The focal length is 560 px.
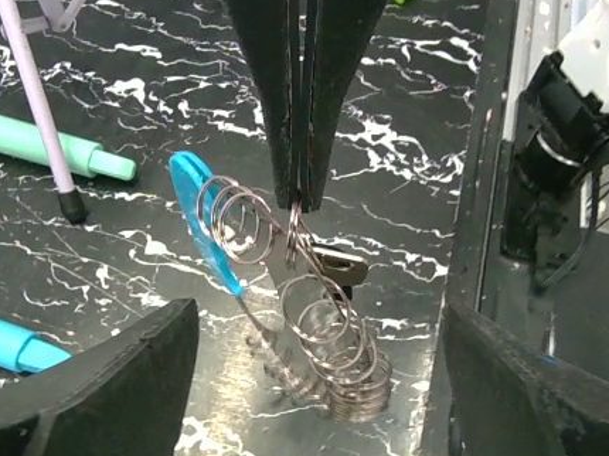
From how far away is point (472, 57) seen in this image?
2.009 ft

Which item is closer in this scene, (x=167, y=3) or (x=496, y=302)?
(x=496, y=302)

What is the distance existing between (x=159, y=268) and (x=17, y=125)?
18.7 centimetres

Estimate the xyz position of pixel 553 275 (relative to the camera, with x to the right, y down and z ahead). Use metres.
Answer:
(0.219, 0.042, 0.477)

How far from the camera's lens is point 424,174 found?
53.6 centimetres

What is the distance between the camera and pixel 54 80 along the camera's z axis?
58.1cm

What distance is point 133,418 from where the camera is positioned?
0.097 m

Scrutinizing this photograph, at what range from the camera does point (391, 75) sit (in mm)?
596

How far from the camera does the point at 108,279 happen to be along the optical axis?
47.7 centimetres

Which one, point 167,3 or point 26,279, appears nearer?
point 26,279

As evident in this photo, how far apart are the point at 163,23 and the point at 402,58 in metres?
0.267

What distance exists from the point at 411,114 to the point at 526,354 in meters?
0.496

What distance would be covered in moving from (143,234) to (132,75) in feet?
0.620

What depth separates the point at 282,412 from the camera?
426mm

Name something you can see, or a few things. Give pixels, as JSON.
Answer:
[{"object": "keyring", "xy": [334, 373]}]

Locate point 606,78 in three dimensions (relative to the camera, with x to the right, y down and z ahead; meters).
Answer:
(0.210, -0.104, 0.378)

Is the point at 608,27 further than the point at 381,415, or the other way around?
the point at 381,415

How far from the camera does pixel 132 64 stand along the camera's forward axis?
1.947 ft
